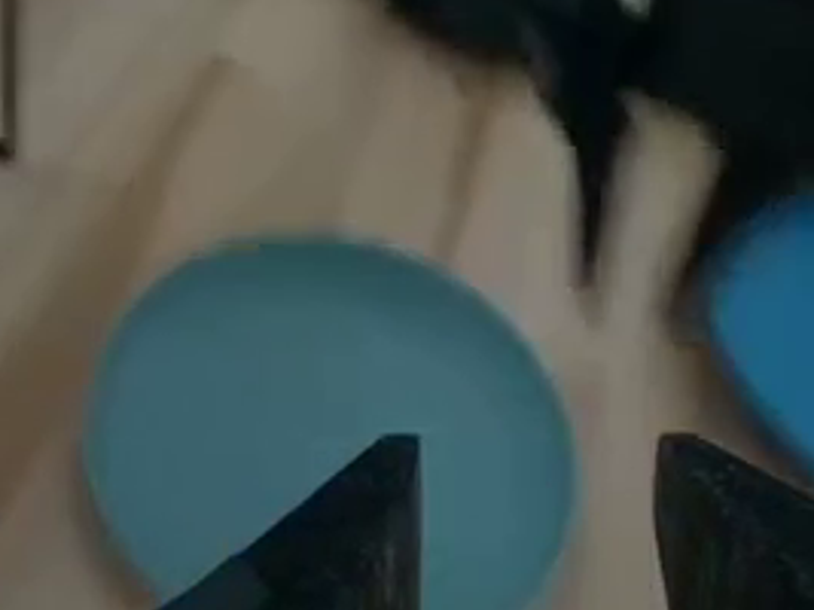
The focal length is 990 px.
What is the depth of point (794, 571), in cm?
7.3
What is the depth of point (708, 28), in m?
0.257
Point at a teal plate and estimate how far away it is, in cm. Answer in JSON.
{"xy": [306, 428], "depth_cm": 38.2}
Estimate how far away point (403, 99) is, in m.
0.529
